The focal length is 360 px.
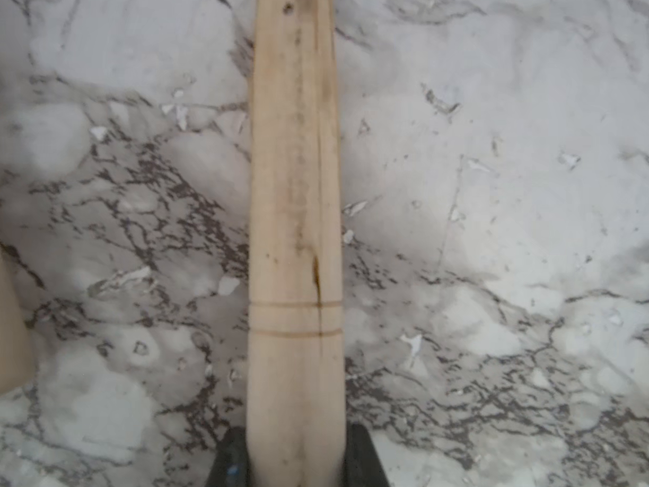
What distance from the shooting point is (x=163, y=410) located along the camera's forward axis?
92 millimetres

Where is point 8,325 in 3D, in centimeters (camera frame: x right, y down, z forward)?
(-7.6, 1.9, 7.7)

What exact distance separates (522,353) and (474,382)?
1.8cm

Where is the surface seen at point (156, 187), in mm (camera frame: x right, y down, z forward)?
(-47, -14, 94)

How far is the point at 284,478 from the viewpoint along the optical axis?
0.229 feet

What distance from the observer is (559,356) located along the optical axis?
123 mm

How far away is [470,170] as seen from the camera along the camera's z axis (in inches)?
4.68

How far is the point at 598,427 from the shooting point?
12.5cm

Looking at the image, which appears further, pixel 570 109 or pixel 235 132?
pixel 570 109

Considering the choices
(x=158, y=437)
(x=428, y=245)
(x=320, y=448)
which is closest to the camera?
(x=320, y=448)

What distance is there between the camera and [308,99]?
7.9cm

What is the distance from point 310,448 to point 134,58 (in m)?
0.10

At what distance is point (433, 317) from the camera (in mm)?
114

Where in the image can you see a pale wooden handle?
(295, 164)

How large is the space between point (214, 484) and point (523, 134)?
0.13 meters

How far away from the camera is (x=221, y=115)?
100 millimetres

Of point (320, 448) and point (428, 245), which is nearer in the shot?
point (320, 448)

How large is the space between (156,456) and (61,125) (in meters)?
0.09
